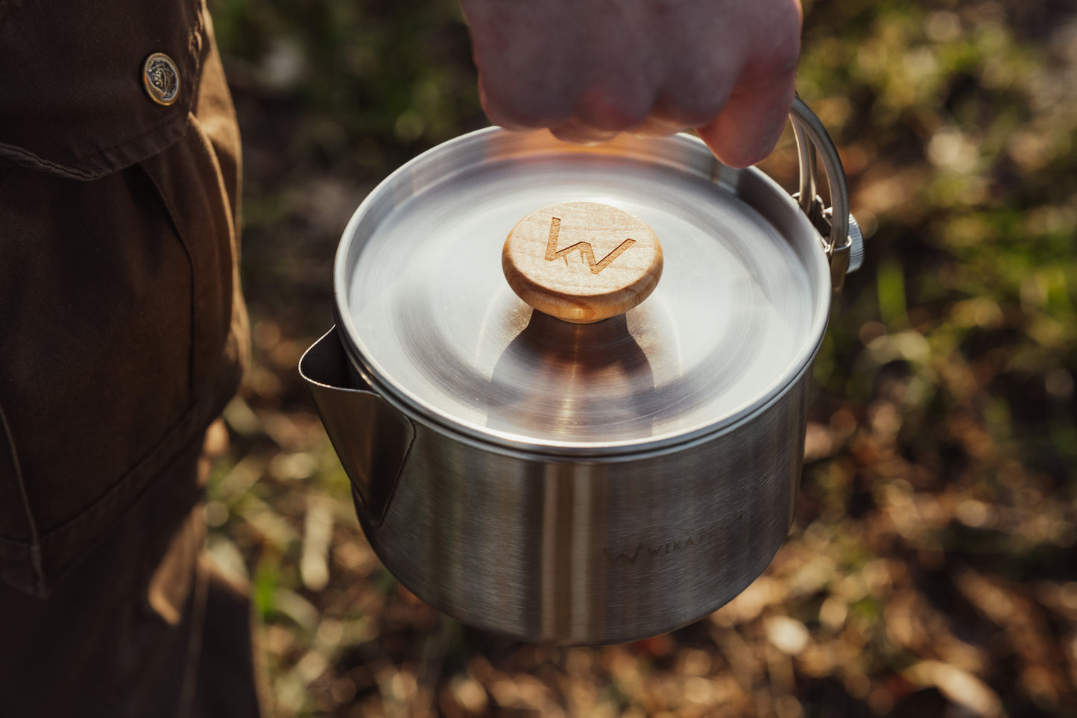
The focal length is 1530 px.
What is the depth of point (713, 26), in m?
0.348
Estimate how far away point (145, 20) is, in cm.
42.3
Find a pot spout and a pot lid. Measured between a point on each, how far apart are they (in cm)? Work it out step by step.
Pot spout: pixel (358, 426), depth ≈ 40.4 cm
Pot lid: pixel (549, 361), depth ≈ 42.1 cm
Difference across the image ≈ 5.3 cm
Depth difference = 42.1 − 40.4 = 1.7 cm
Distance = √(difference across the image² + depth difference²) = √(5.3² + 1.7²) = 5.6 cm
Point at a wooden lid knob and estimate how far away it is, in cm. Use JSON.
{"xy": [580, 260], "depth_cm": 41.5}
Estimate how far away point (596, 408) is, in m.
0.409
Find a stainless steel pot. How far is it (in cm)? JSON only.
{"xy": [580, 408], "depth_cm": 40.9}
